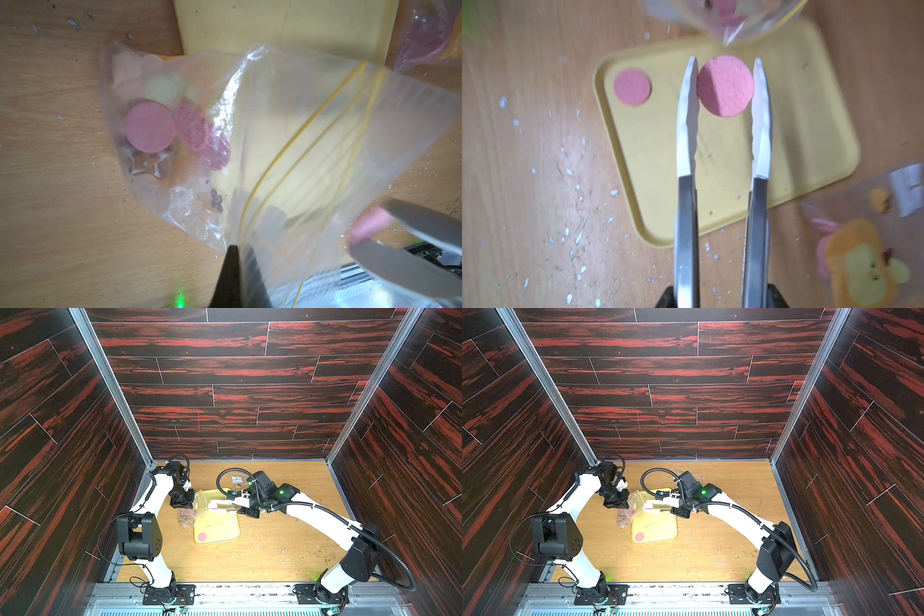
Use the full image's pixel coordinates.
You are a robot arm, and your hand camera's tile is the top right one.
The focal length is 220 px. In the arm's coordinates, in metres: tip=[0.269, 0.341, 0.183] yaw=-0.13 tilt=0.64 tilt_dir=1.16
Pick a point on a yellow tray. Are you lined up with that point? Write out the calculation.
Yellow tray: pixel (804, 132)
Spot straight below the gripper: (687, 240)
Offset right in the image ≈ 0.158 m
Offset up in the image ≈ 0.134 m
Image right, in the arm's axes = (cos(yaw), sin(yaw)) = (cos(-0.13), sin(-0.13)) = (0.992, -0.130)
Image up, in the arm's axes = (-sin(yaw), cos(yaw)) = (0.130, 0.992)
Move = offset right × image right + offset up × image up = 0.158 × (0.992, -0.130) + 0.134 × (0.130, 0.992) = (0.174, 0.112) m
Goal = tip + move = (0.269, 0.341) + (0.174, 0.112) = (0.443, 0.453) m
Distance to move = √(0.174² + 0.112²) = 0.207 m
Lined up (within 0.02 m)? 0.207 ≥ 0.02, so no
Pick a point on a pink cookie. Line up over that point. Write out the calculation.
Pink cookie: pixel (724, 86)
Spot straight below the gripper: (687, 240)
Offset right in the image ≈ 0.008 m
Offset up in the image ≈ 0.102 m
Image right, in the arm's axes = (cos(yaw), sin(yaw)) = (cos(-0.13), sin(-0.13)) = (0.992, -0.130)
Image up, in the arm's axes = (-sin(yaw), cos(yaw)) = (0.130, 0.992)
Move = offset right × image right + offset up × image up = 0.008 × (0.992, -0.130) + 0.102 × (0.130, 0.992) = (0.021, 0.100) m
Goal = tip + move = (0.269, 0.341) + (0.021, 0.100) = (0.290, 0.441) m
Distance to move = √(0.021² + 0.100²) = 0.102 m
Lined up before moving (within 0.02 m)? 0.102 ≥ 0.02, so no
